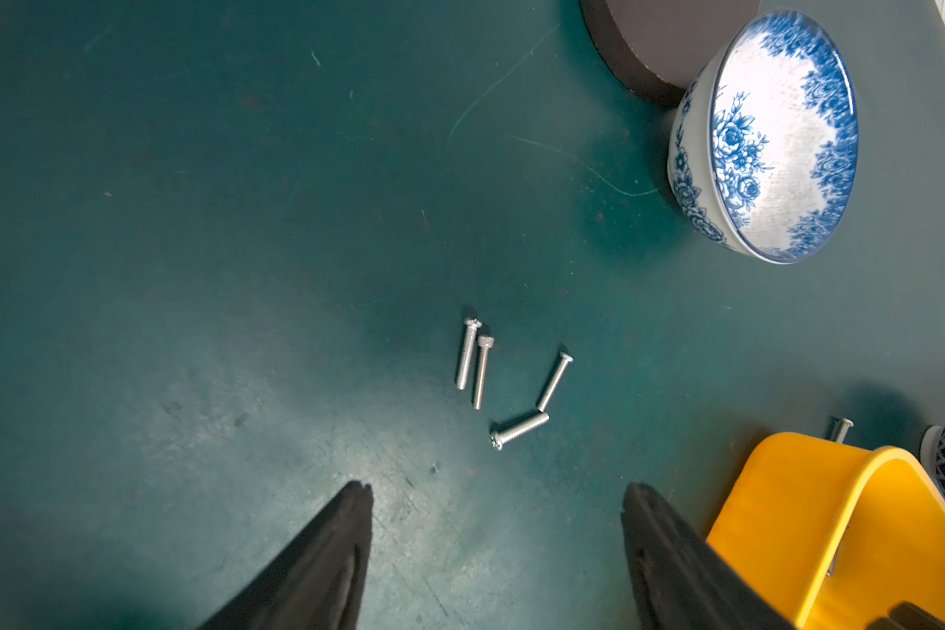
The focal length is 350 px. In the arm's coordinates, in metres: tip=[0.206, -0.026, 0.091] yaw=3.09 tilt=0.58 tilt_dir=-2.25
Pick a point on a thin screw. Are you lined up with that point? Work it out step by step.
Thin screw: at (502, 436)
Where the gripper would land: (438, 414)
Error right in the picture ≈ 0.032 m
Error up in the picture ≈ -0.013 m
Picture right, in the arm's axes = (cos(yaw), sin(yaw)) = (cos(3.09), sin(3.09)) = (-0.999, 0.052)
Picture up, in the arm's axes = (-sin(yaw), cos(yaw)) = (-0.052, -0.999)
Move = error right × picture right + error up × picture up = 0.032 × (-0.999, 0.052) + (-0.013) × (-0.052, -0.999) = (-0.031, 0.015) m
Target = tip + move = (0.206, -0.026) + (-0.031, 0.015) = (0.175, -0.011) m
Distance to move = √((-0.031)² + 0.015²) = 0.034 m
Lined up (within 0.02 m)? 0.034 ≥ 0.02, so no
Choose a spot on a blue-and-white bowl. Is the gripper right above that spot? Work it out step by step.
Blue-and-white bowl: at (764, 127)
Where the gripper would land: (438, 414)
Error right in the picture ≈ 0.199 m
Error up in the picture ≈ 0.151 m
Picture right, in the arm's axes = (cos(yaw), sin(yaw)) = (cos(3.09), sin(3.09)) = (-0.999, 0.052)
Picture up, in the arm's axes = (-sin(yaw), cos(yaw)) = (-0.052, -0.999)
Move = error right × picture right + error up × picture up = 0.199 × (-0.999, 0.052) + 0.151 × (-0.052, -0.999) = (-0.207, -0.141) m
Target = tip + move = (0.206, -0.026) + (-0.207, -0.141) = (-0.001, -0.167) m
Distance to move = √((-0.207)² + (-0.141)²) = 0.250 m
Lined up (within 0.02 m)? 0.250 ≥ 0.02, so no
